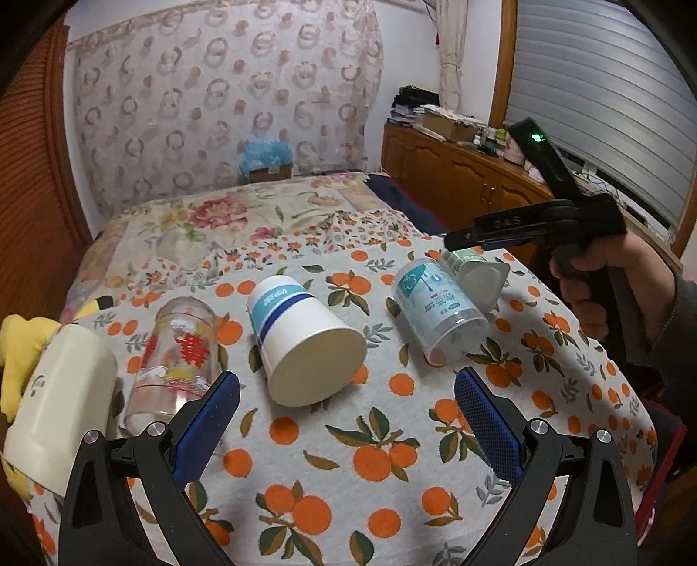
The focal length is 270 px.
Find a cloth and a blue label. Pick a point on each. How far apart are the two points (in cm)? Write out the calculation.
Cloth: pixel (376, 474), depth ≈ 14.8 cm
Blue label: pixel (282, 297), depth ≈ 18.4 cm
Offset in the image plane ≈ 13.4 cm
Depth offset = 18.4 - 14.8 = 3.6 cm
Total distance = √(offset in the image plane² + depth offset²) = √(13.4² + 3.6²) = 13.9 cm
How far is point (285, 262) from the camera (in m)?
0.304
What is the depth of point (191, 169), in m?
1.522
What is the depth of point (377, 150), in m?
2.023
